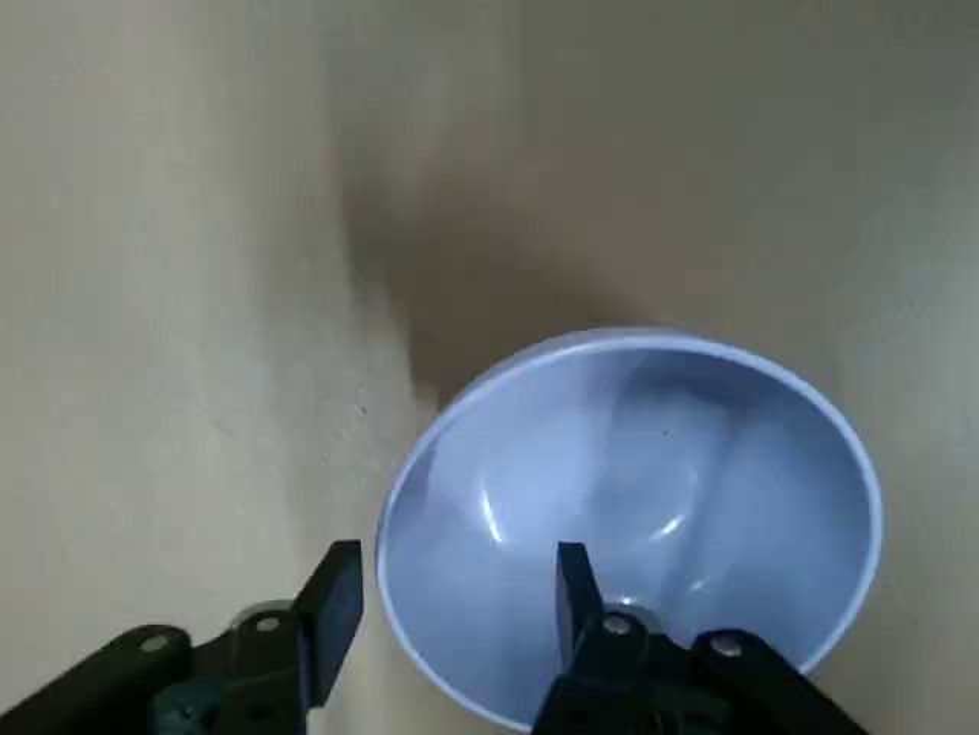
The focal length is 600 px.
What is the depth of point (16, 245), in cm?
18.3
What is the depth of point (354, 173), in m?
0.176
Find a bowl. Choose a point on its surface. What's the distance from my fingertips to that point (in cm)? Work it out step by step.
Where the fingertips would meet: pixel (460, 568), depth ~ 15.6 cm
Bowl: pixel (715, 486), depth ~ 18.9 cm
Ahead = object depth - fingertip depth = 18.9 - 15.6 = 3.3 cm
Right of the fingertips ~ 7.9 cm
Down from the fingertips ~ -1.6 cm
Straight-line distance = sqrt(ahead**2 + right**2 + down**2) = sqrt(3.3**2 + 7.9**2 + (-1.6)**2) = 8.7 cm
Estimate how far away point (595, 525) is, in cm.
20.6
